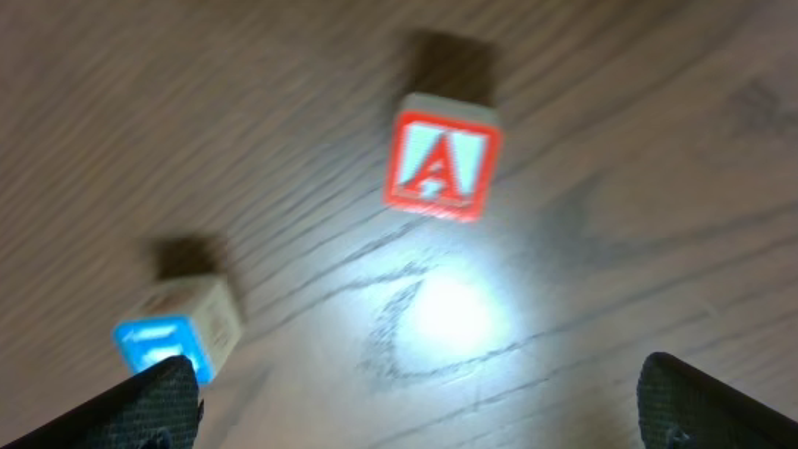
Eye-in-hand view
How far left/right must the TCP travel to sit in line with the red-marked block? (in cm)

right: 1.0

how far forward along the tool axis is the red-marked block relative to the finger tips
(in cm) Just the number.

6.1

